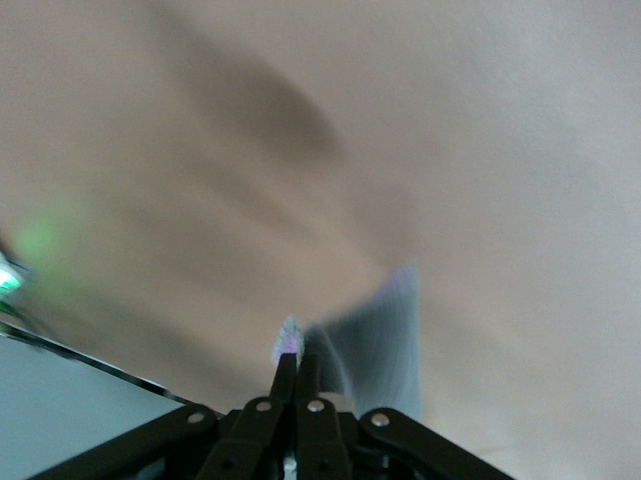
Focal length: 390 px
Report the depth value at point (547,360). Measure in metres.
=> 0.655 meters
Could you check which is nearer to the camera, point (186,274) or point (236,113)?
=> point (236,113)
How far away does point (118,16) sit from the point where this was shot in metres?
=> 0.322 meters
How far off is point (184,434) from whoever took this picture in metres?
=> 0.104 meters
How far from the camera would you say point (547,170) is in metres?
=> 0.403 meters
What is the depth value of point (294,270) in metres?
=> 0.531 meters
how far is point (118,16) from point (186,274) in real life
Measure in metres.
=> 0.327 meters
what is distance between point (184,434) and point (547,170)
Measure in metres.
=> 0.424 meters
